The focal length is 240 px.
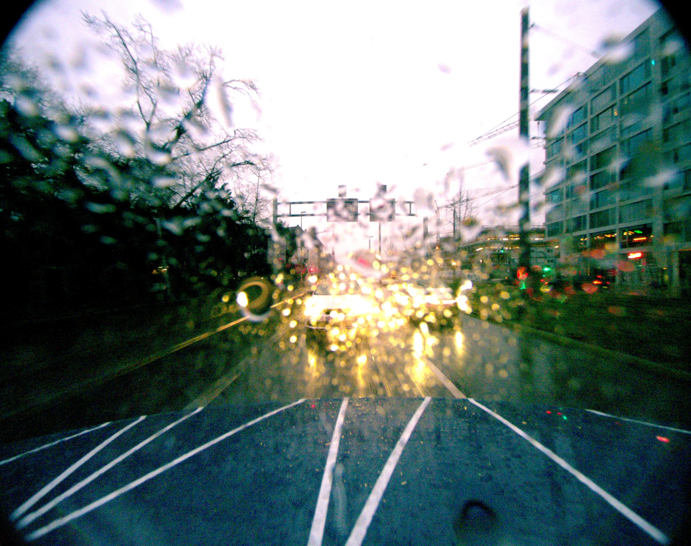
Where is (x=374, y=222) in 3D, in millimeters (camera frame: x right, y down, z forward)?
(2108, -3991, 18354)

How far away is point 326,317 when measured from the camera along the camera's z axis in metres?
6.03

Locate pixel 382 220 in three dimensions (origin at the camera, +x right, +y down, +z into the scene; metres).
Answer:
(2.66, -4.13, 18.08)

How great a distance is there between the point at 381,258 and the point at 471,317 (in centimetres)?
3076

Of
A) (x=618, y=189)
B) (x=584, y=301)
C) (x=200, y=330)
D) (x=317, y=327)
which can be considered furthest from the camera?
(x=618, y=189)

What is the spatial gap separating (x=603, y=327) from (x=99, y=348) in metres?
11.8

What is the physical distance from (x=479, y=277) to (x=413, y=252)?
47.0m

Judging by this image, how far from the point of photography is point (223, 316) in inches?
359

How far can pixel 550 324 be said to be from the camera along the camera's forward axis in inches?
273

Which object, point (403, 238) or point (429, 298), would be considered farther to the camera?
point (403, 238)

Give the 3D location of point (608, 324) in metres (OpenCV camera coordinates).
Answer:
(7.33, 1.36, 6.79)

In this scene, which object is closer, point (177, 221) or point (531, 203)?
point (531, 203)

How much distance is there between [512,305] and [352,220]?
11.6 meters

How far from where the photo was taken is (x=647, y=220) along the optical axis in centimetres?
3194

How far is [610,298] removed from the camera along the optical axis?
13351 mm

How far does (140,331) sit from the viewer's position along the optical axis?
5.45 metres

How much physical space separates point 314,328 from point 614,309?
11.7 metres

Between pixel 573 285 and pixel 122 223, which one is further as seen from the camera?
pixel 573 285

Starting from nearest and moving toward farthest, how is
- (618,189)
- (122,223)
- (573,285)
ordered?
(122,223) → (573,285) → (618,189)

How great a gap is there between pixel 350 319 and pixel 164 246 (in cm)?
609

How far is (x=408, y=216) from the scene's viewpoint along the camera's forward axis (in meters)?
17.7

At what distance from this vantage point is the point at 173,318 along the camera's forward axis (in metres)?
6.46

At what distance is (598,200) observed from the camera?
127 feet
